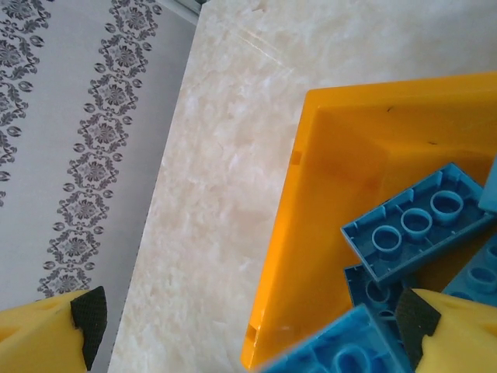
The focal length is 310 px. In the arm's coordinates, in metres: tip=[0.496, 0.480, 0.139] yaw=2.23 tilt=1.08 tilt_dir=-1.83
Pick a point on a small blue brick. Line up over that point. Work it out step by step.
Small blue brick: pixel (475, 284)
Where the gripper would land: (374, 299)
Gap right in the picture ≈ 0.041 m
Gap up in the picture ≈ 0.006 m
Picture right, in the arm's axes = (cos(yaw), sin(yaw)) = (cos(2.23), sin(2.23)) = (-0.612, 0.790)
Picture up, in the arm's axes = (-sin(yaw), cos(yaw)) = (-0.790, -0.612)
Move = gap right * picture right + gap up * picture up = 0.041 * (-0.612, 0.790) + 0.006 * (-0.790, -0.612) = (-0.030, 0.029) m
Goal = tip + move = (0.496, 0.480) + (-0.030, 0.029) = (0.466, 0.509) m
Length of the move = sqrt((-0.030)^2 + 0.029^2) = 0.042 m
Already lined up (within 0.02 m)? 0.042 >= 0.02, so no
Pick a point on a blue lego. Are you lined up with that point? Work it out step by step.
Blue lego: pixel (436, 214)
Where the gripper would land: (374, 299)
Gap right in the picture ≈ 0.031 m
Gap up in the picture ≈ 0.037 m
Picture right, in the arm's axes = (cos(yaw), sin(yaw)) = (cos(2.23), sin(2.23)) = (-0.612, 0.790)
Picture up, in the arm's axes = (-sin(yaw), cos(yaw)) = (-0.790, -0.612)
Move = gap right * picture right + gap up * picture up = 0.031 * (-0.612, 0.790) + 0.037 * (-0.790, -0.612) = (-0.048, 0.002) m
Goal = tip + move = (0.496, 0.480) + (-0.048, 0.002) = (0.448, 0.482) m
Length of the move = sqrt((-0.048)^2 + 0.002^2) = 0.048 m
Lined up (within 0.02 m)? 0.048 >= 0.02, so no
